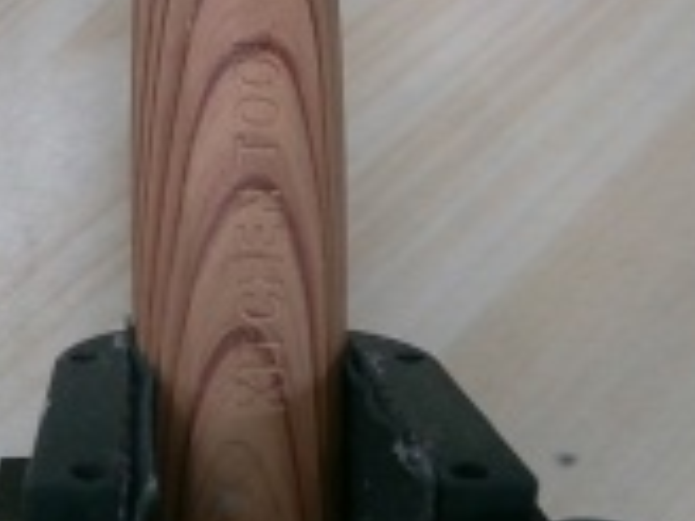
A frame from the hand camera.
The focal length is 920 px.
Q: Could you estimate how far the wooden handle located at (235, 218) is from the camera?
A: 78 mm
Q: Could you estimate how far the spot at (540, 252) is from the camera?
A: 148 mm
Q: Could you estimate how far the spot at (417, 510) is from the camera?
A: 67 mm
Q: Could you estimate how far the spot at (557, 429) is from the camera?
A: 142 mm
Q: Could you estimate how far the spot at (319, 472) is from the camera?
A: 79 mm
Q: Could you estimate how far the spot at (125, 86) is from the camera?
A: 133 mm
